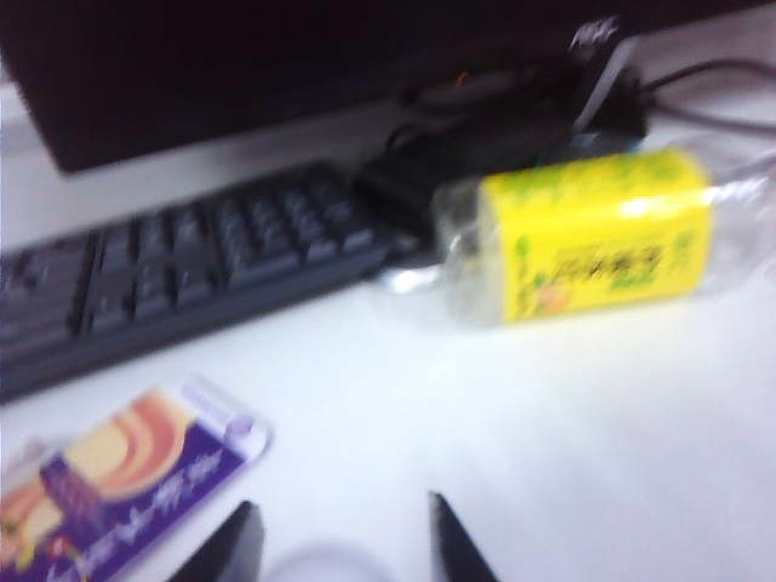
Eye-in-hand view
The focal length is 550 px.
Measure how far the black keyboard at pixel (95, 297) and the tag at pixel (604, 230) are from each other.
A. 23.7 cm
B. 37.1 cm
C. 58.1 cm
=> A. 23.7 cm
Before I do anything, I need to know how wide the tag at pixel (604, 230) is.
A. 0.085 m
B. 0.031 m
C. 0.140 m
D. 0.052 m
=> A. 0.085 m
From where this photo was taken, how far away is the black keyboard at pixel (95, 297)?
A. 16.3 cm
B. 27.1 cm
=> B. 27.1 cm
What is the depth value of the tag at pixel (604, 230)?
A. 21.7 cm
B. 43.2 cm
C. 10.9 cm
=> A. 21.7 cm
